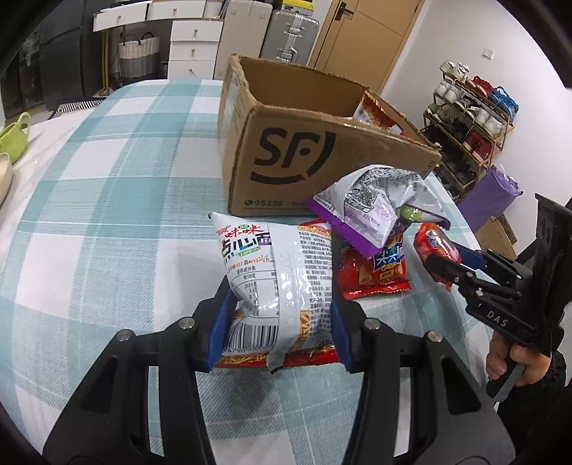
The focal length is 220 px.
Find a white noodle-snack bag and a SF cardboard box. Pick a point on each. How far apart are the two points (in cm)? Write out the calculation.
White noodle-snack bag: pixel (279, 267), depth: about 9.6 cm
SF cardboard box: pixel (289, 134), depth: about 12.6 cm
Gap across the image: about 7.3 cm
Depth gap = 12.6 - 9.6 = 3.0 cm
Total distance = sqrt(gap across the image^2 + depth gap^2) = sqrt(7.3^2 + 3.0^2) = 7.9 cm
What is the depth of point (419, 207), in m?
0.113
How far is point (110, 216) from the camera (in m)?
0.150
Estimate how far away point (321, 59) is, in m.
1.666
